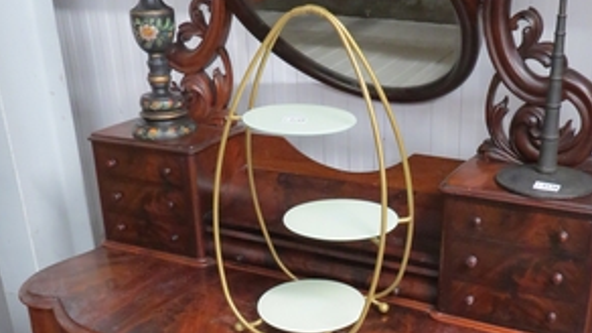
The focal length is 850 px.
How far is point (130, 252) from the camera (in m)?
2.137
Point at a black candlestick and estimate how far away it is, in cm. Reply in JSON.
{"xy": [554, 98], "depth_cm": 165.5}
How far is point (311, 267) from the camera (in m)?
1.950
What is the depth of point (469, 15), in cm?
177.0
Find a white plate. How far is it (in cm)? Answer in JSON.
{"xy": [299, 120], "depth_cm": 161.6}
